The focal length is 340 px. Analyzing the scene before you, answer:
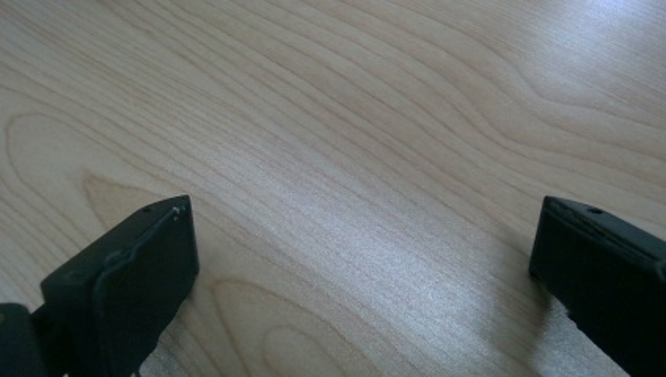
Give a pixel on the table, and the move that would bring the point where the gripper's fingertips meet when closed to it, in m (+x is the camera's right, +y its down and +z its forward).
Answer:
(338,118), offset (-0.007, -0.031, 0.008)

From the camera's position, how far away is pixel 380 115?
12.1cm

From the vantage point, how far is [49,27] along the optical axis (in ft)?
0.468

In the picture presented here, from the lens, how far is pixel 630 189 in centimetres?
10.8

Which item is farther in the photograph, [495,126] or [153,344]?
[495,126]

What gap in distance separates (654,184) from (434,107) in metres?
0.073

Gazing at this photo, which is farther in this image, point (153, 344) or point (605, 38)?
point (605, 38)

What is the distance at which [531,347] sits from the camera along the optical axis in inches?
3.45

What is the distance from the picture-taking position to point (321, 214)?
0.342ft

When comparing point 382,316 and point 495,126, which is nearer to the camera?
point 382,316

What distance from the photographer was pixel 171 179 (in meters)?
0.110

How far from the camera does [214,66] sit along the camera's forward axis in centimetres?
13.2

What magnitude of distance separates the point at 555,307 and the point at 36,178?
0.531 feet

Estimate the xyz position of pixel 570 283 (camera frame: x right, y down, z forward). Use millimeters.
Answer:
(51, 21, 73)

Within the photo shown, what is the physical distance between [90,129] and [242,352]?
0.094 metres

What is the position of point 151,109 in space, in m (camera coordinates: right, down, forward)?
(-0.065, -0.029, 0.123)

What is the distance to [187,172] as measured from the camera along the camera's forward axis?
111 mm
